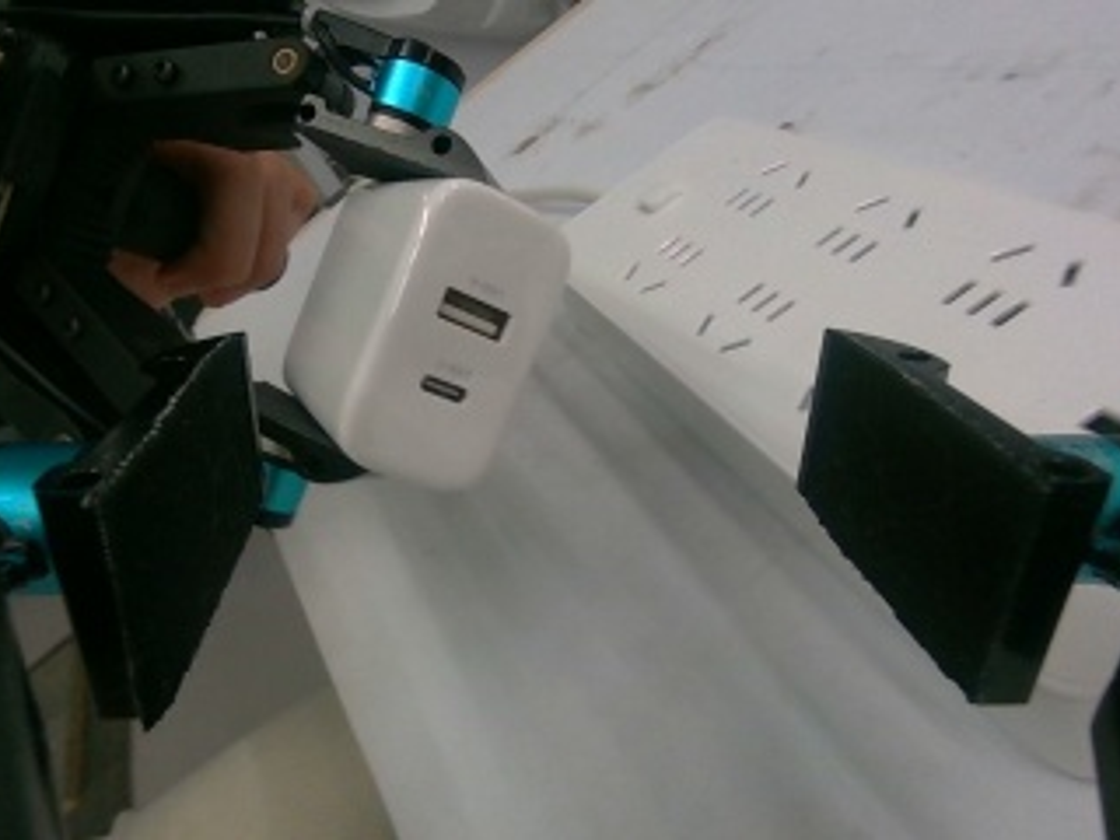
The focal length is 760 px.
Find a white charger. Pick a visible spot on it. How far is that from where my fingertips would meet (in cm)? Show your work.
Where the fingertips would meet: pixel (531, 463), depth ≈ 11.2 cm
White charger: pixel (432, 299), depth ≈ 11.7 cm
Ahead = object depth − fingertip depth = 11.7 − 11.2 = 0.5 cm
Right of the fingertips ≈ -1.5 cm
Down from the fingertips ≈ -2.5 cm
Distance = √(ahead² + right² + down²) = √(0.5² + (-1.5)² + (-2.5)²) = 3.0 cm
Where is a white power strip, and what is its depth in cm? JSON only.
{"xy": [768, 239], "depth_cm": 21.1}
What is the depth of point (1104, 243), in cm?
15.3
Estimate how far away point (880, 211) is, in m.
0.195
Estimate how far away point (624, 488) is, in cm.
21.8
